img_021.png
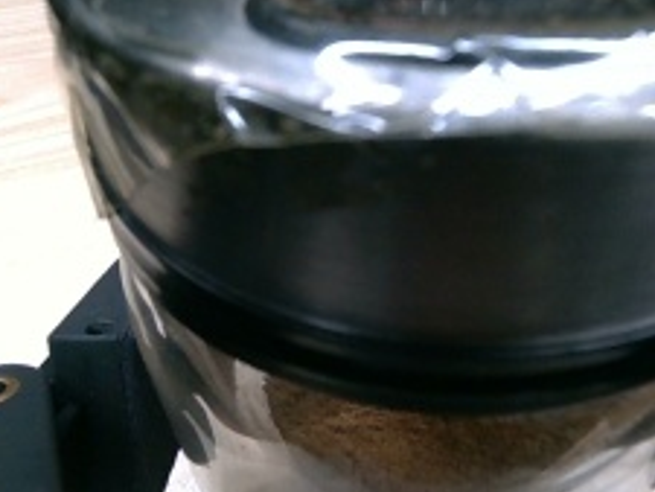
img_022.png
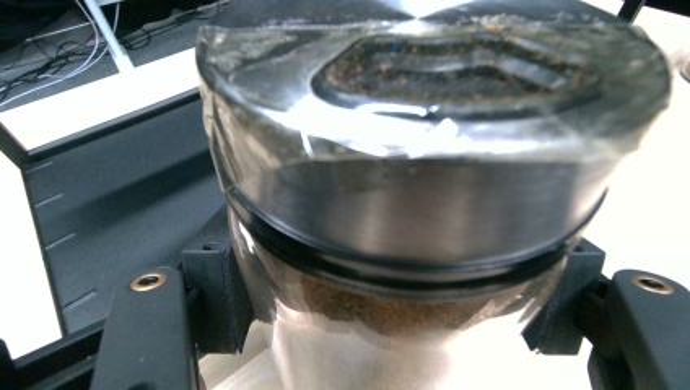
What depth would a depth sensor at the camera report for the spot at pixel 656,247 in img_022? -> 19.4 cm.
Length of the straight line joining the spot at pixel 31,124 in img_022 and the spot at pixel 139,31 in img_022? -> It comes to 178.6 cm.
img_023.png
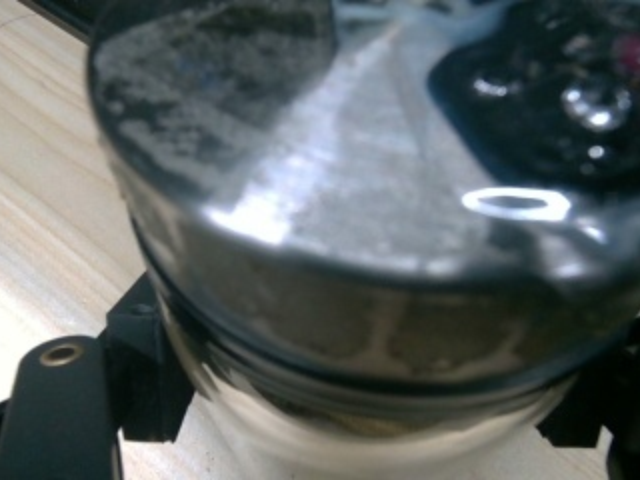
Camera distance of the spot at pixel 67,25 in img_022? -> Somewhere near 158.6 cm.
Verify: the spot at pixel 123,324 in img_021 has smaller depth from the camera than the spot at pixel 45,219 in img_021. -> Yes.
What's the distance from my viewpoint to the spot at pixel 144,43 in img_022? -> It's about 168.0 cm away.
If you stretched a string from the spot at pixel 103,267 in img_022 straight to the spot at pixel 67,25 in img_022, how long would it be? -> approx 197.7 cm
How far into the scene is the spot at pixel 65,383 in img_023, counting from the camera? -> Around 5.6 cm.
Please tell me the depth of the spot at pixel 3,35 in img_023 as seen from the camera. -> Maybe 23.0 cm.
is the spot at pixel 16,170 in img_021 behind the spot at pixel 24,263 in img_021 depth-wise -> Yes.
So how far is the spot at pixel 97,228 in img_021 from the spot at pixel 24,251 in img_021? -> My estimate is 2.2 cm.
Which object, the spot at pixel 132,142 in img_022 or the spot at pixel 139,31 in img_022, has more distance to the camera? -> The spot at pixel 139,31 in img_022 is the more distant one.
